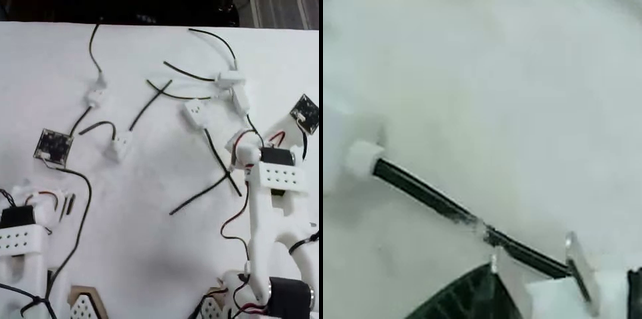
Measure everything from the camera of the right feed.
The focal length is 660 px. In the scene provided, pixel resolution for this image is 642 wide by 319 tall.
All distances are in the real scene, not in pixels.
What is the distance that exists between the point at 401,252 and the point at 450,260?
0.02 m

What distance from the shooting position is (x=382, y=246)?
0.22m

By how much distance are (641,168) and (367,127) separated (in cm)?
8.8

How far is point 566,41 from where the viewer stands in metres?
0.19

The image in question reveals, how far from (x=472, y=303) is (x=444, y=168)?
0.311 ft

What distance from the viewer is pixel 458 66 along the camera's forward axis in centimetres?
21.0

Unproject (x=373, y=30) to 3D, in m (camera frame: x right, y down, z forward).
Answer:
(-0.034, -0.041, 0.225)

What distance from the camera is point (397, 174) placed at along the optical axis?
21.0cm

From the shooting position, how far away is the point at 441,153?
21.1cm

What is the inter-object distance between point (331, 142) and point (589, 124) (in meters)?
0.08

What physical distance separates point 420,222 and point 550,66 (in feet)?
0.21

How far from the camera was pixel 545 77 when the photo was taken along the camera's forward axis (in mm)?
197

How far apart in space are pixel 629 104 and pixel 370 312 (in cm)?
10.6

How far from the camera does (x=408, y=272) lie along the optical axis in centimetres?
21.3

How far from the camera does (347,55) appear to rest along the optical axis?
0.752ft

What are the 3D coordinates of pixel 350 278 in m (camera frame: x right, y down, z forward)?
(-0.043, 0.039, 0.224)

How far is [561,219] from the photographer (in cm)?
19.2

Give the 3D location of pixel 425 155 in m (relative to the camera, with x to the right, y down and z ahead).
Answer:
(-0.018, -0.001, 0.214)
